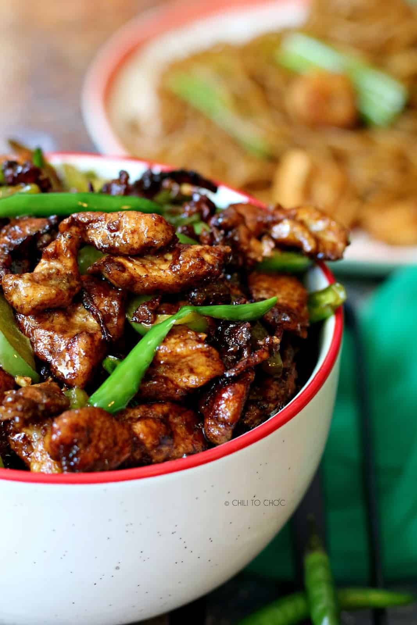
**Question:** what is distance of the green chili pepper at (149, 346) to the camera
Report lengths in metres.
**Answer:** 0.321 metres

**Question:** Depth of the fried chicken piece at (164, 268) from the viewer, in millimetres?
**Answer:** 331 millimetres

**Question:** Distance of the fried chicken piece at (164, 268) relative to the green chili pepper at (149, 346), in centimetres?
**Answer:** 2.7 centimetres

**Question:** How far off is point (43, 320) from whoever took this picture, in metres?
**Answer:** 0.328 metres

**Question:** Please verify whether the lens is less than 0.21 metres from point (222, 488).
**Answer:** no

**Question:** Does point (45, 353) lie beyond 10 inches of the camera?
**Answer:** yes

